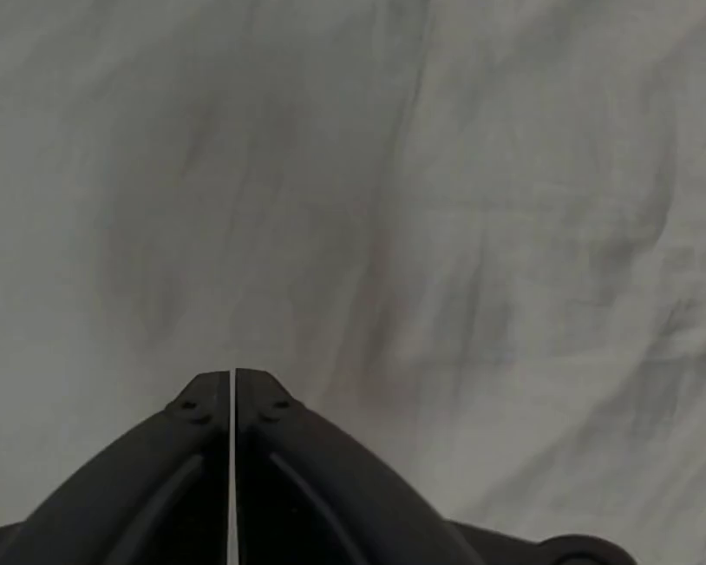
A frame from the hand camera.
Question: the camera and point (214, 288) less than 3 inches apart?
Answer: No

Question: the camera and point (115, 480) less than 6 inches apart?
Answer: Yes

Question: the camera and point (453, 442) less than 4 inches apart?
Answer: No

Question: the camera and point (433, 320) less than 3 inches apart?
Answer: No

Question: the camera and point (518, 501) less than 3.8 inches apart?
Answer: No

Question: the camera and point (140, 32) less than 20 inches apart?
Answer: Yes

